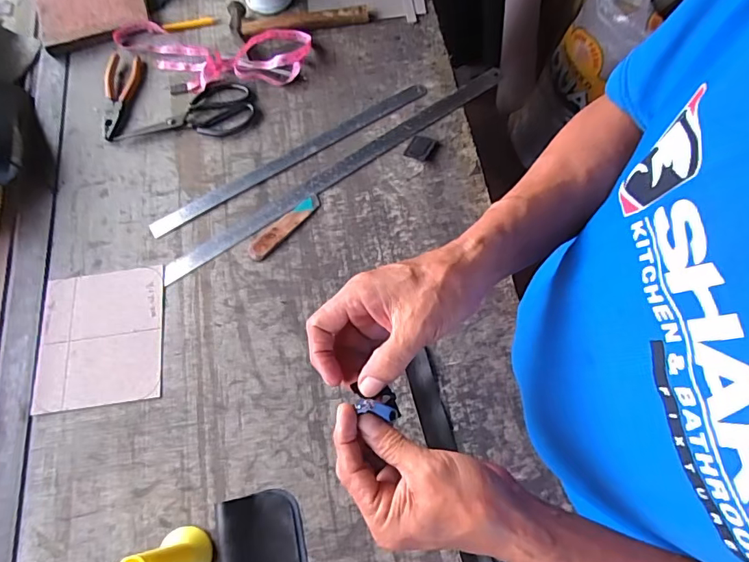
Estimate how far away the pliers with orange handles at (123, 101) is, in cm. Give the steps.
Edges: (134, 55), (109, 142)
True size across the view: about 14.9 cm
Size in pixels = sqrt((134 - 109)^2 + (142 - 55)^2) = 91 px
Focal length: about 480 px
Distance = focal length * true size / size in pixels = 480 * 14.9 / 91 = 78.6 cm
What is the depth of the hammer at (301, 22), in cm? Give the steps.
Edges: (228, 12), (376, 17)
True size across the view: about 25.6 cm
Size in pixels = sqrt((376 - 228)^2 + (17 - 12)^2) = 148 px
Distance = focal length * true size / size in pixels = 480 * 25.6 / 148 = 83.0 cm
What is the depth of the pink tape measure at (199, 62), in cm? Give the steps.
Edges: (115, 43), (313, 49)
True size across the view: about 33.2 cm
Size in pixels = sqrt((313 - 115)^2 + (49 - 43)^2) = 198 px
Distance = focal length * true size / size in pixels = 480 * 33.2 / 198 = 80.5 cm
